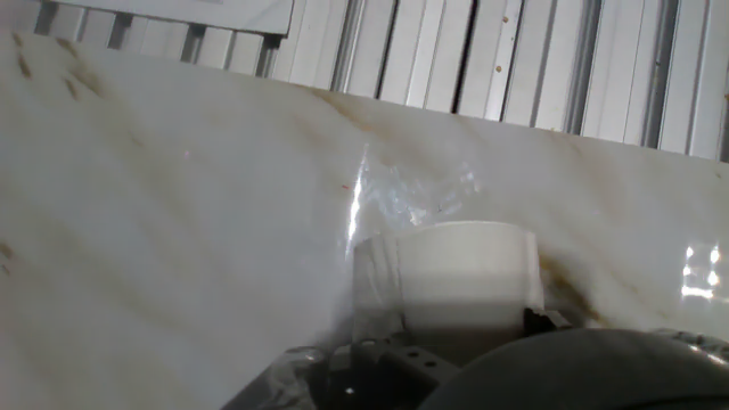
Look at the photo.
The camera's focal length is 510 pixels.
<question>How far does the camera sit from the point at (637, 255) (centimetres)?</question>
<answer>29.1 centimetres</answer>
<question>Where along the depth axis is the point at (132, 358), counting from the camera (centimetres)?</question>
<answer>28.6 centimetres</answer>
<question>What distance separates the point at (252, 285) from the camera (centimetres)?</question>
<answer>29.0 centimetres</answer>
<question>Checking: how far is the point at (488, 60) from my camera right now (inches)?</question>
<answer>12.1 inches</answer>
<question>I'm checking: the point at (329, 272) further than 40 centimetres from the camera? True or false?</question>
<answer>false</answer>
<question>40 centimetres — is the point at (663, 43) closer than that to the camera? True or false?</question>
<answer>true</answer>
